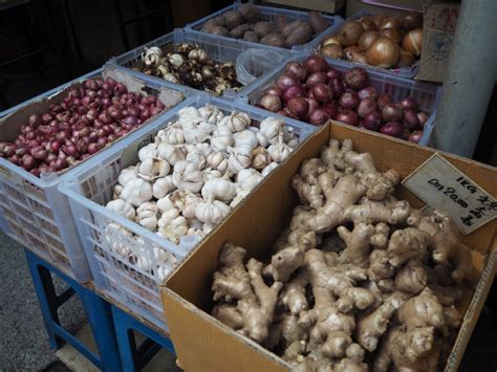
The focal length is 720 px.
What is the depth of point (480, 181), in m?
1.419
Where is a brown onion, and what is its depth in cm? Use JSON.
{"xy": [384, 52], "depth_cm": 206.1}
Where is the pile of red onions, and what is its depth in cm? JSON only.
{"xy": [342, 100], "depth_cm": 192.4}
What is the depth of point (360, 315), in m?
1.263
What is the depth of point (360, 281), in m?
1.308
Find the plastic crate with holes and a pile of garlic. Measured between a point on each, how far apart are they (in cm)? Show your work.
Plastic crate with holes: at (135, 243), depth ≈ 143.1 cm
Pile of garlic: at (196, 176), depth ≈ 159.3 cm
Offset in the image plane ≈ 17.3 cm
Depth offset = 159.3 − 143.1 = 16.2 cm
Total distance = √(offset in the image plane² + depth offset²) = √(17.3² + 16.2²) = 23.7 cm
